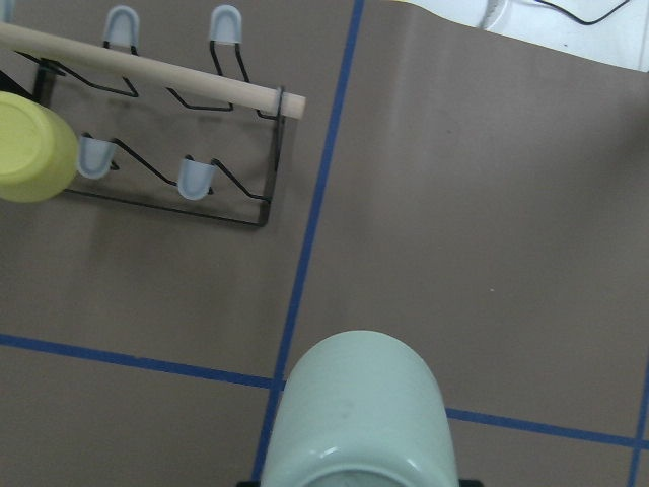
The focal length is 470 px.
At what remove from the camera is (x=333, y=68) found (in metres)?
0.474

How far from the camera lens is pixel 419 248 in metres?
0.481

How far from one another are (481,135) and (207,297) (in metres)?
0.325

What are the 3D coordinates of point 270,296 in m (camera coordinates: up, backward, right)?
(-0.050, -0.459, -0.053)

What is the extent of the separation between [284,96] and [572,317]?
396 mm

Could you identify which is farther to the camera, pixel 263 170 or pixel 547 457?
pixel 547 457

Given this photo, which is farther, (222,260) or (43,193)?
(222,260)

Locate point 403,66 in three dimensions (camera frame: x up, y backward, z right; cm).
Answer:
(18.4, -48.4, 8.1)

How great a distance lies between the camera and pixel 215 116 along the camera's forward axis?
0.457 meters

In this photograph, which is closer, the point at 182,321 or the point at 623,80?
the point at 182,321

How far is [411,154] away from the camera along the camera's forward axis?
0.482m

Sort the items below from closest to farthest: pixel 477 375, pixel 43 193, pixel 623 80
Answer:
1. pixel 43 193
2. pixel 477 375
3. pixel 623 80

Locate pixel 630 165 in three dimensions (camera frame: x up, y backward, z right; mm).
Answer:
(87, -515, 335)

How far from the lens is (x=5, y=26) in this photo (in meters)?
0.271

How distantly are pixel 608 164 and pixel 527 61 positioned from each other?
143 millimetres

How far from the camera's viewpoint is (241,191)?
457 millimetres

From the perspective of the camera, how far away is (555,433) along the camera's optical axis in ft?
1.623

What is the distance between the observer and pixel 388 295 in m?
0.475

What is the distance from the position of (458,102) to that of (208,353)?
358mm

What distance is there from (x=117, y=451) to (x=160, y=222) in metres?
0.217

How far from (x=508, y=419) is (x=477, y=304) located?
0.124 metres

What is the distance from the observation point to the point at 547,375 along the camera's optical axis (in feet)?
1.625

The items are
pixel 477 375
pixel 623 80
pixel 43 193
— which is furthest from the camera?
pixel 623 80
